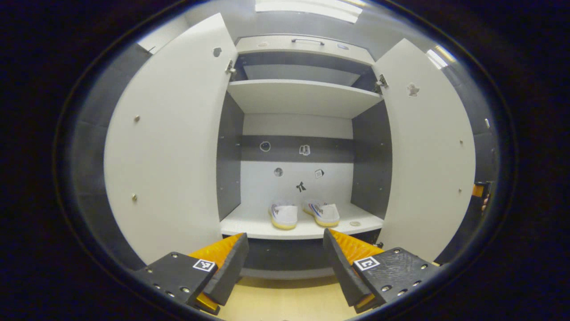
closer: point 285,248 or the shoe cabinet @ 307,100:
the shoe cabinet @ 307,100
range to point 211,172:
31.1 centimetres
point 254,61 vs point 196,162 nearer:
point 196,162
